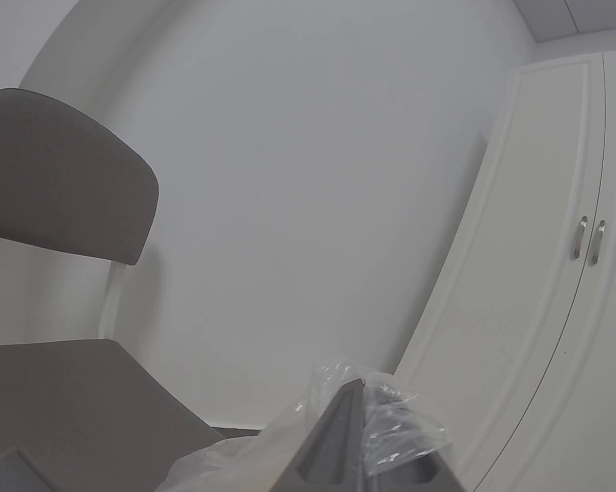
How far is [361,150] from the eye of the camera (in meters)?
0.78

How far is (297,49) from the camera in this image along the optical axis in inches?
25.84

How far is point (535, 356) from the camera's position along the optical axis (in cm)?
38.3

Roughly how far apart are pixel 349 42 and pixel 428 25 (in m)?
0.46

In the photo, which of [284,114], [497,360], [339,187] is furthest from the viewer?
[339,187]

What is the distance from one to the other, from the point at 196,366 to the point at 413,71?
1.25 m

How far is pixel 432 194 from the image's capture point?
91.8cm

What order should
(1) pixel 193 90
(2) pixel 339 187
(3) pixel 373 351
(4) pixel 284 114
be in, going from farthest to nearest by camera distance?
(3) pixel 373 351 → (2) pixel 339 187 → (4) pixel 284 114 → (1) pixel 193 90

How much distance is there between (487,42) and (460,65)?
1.279 feet

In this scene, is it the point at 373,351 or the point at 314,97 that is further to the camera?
the point at 373,351

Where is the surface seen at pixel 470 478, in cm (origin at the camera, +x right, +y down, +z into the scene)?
(35.4, 56.5, 37.6)

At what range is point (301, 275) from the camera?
0.77 meters

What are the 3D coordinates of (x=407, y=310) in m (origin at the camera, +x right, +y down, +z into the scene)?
(0.401, 0.268, 0.966)

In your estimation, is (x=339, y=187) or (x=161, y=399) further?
(x=339, y=187)

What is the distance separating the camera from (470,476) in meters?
0.38

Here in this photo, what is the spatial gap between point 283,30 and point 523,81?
2.901ft

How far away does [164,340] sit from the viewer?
2.127 feet

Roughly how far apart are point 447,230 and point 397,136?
0.47 m

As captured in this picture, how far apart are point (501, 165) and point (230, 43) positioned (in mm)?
894

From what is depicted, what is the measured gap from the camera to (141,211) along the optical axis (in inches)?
17.99

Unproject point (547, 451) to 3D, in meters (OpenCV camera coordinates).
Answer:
(0.465, 0.435, 0.269)

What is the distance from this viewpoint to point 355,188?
0.79 meters

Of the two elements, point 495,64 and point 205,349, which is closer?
point 205,349
